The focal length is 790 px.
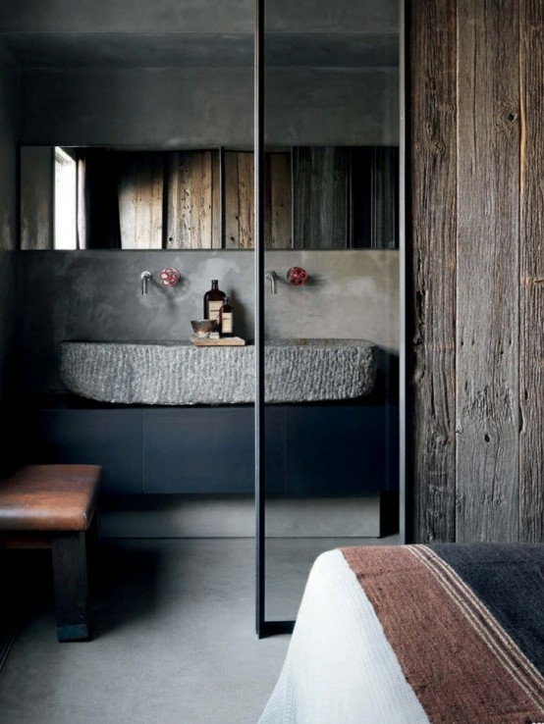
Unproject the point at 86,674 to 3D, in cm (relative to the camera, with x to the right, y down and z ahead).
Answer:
(-58, 97, 245)

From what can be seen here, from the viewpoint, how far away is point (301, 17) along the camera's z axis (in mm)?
2695

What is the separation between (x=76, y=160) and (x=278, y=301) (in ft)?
6.24

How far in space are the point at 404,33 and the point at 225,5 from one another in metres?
1.22

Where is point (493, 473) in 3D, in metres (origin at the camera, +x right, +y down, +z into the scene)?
(0.75, 0.38, 2.66)

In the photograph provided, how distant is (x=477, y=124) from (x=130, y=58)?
2.03 m

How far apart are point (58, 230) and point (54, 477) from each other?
1531 mm

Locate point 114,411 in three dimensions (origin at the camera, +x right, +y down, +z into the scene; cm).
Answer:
(-72, 23, 362)

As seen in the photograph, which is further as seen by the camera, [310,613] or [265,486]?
[265,486]

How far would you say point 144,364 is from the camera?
3660 mm

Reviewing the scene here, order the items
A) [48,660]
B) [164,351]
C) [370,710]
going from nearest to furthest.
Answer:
[370,710] → [48,660] → [164,351]

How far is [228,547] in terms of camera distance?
3629mm

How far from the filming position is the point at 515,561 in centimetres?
141

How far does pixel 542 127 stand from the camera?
262cm

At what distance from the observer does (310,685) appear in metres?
1.31

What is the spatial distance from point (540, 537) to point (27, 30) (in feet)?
10.1

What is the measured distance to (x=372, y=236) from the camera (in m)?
2.72

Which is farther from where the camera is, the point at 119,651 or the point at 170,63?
the point at 170,63

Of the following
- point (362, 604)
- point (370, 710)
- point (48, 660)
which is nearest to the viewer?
point (370, 710)

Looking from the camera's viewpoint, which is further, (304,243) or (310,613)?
(304,243)

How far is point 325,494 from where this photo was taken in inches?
111

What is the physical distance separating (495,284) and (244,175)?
178cm

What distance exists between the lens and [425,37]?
266 cm
